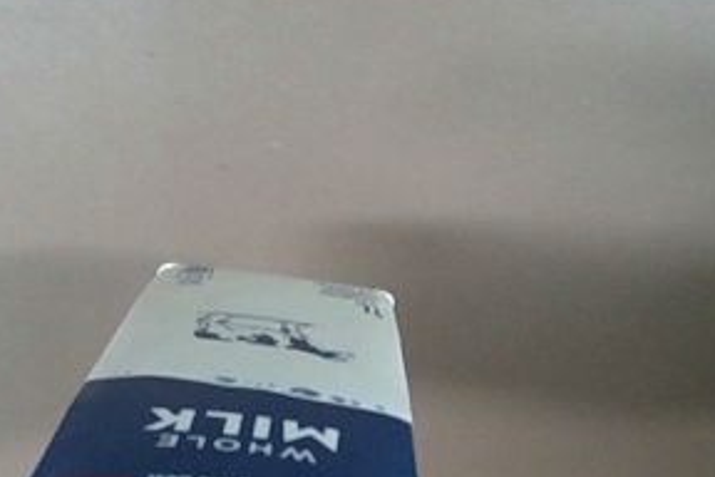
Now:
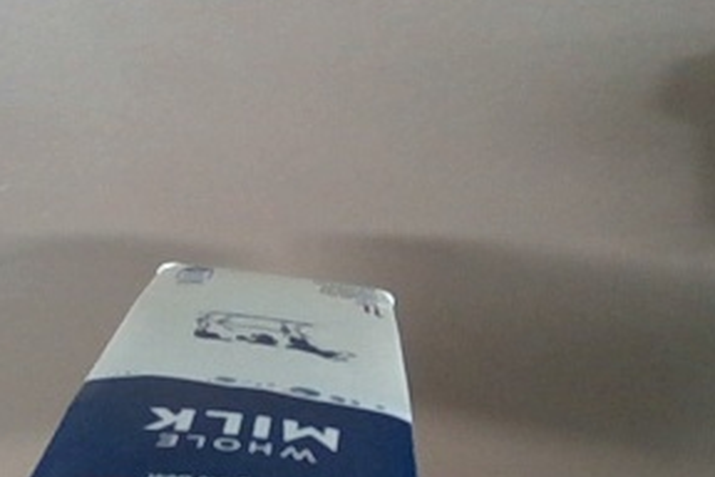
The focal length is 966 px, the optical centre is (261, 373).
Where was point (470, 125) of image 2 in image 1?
out of view
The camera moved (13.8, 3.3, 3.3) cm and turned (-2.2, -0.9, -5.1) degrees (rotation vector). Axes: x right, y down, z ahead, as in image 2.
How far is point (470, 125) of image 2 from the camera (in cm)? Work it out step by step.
Match in image 1: out of view, so can't triangulate
Depth by eye ≈ 39.4 cm
